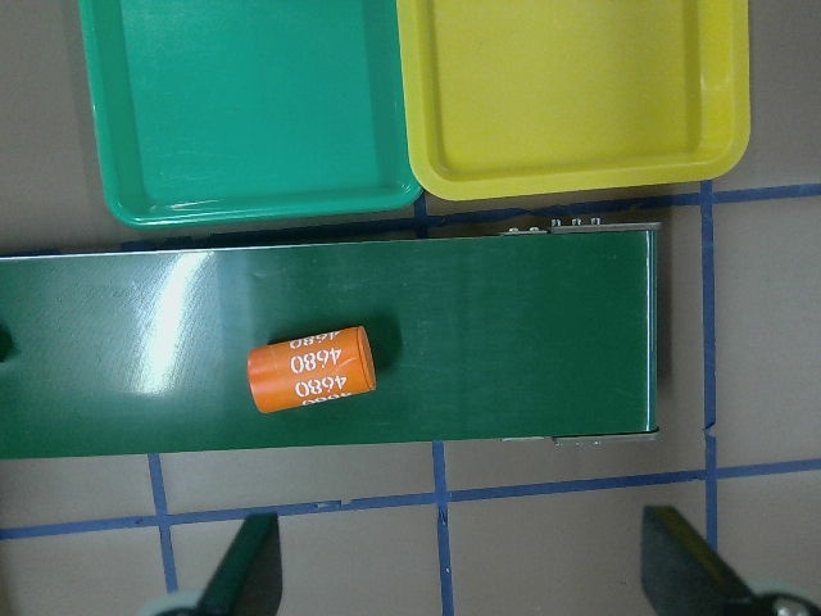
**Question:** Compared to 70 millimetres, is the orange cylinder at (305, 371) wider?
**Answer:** No.

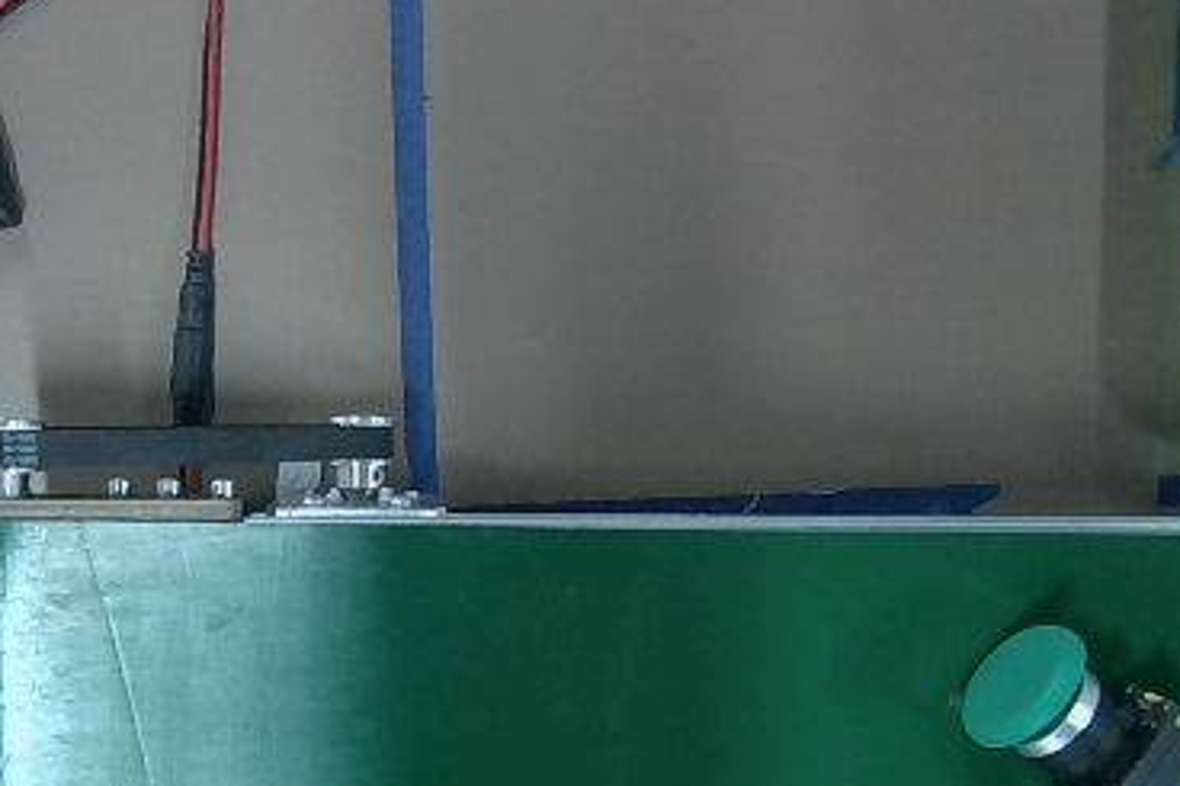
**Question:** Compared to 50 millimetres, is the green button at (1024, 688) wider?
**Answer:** No.

